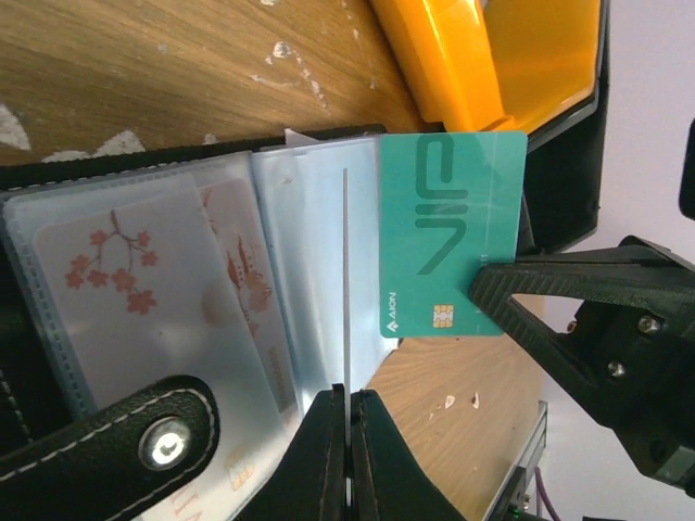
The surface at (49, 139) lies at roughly 0.08 meters from the camera.
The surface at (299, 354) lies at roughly 0.14 meters from the camera.
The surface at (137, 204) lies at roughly 0.09 meters from the camera.
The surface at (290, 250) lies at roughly 0.13 meters from the camera.
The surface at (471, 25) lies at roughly 0.16 meters from the camera.
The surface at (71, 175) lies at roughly 0.09 meters from the camera.
